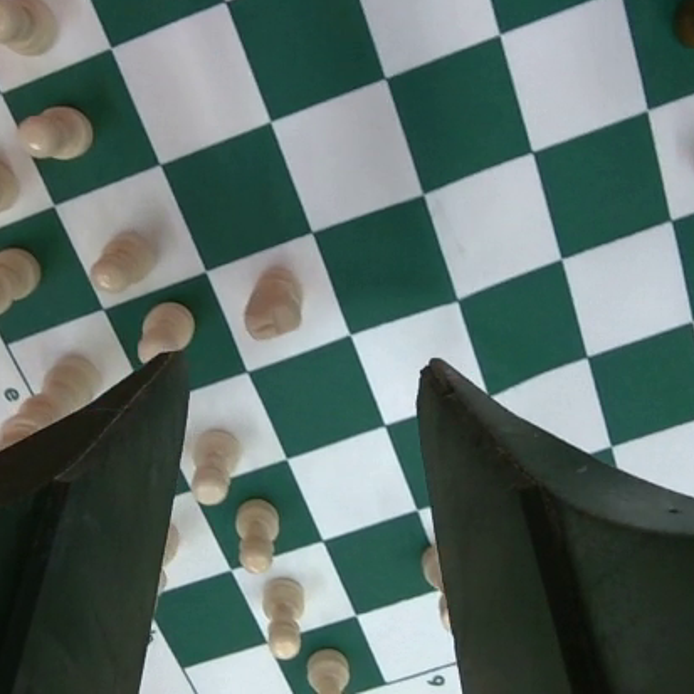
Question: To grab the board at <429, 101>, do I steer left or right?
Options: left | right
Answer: right

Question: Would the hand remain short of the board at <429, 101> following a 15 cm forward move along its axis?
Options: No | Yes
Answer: No

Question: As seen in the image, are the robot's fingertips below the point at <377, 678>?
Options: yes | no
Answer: no

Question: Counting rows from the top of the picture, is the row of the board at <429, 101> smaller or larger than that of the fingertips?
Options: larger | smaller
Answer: smaller

